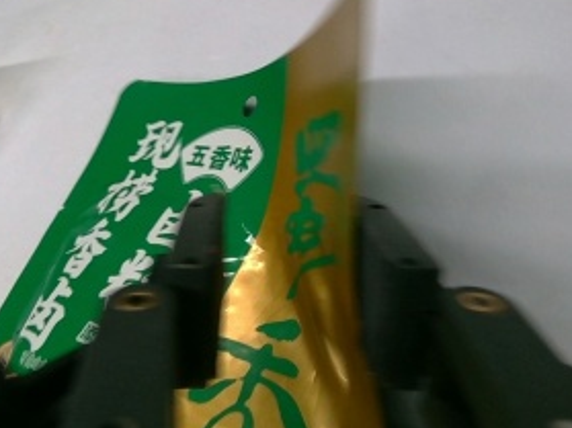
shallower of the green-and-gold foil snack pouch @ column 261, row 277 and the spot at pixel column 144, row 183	green-and-gold foil snack pouch @ column 261, row 277
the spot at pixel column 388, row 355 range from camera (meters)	0.076
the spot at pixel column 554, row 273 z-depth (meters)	0.101
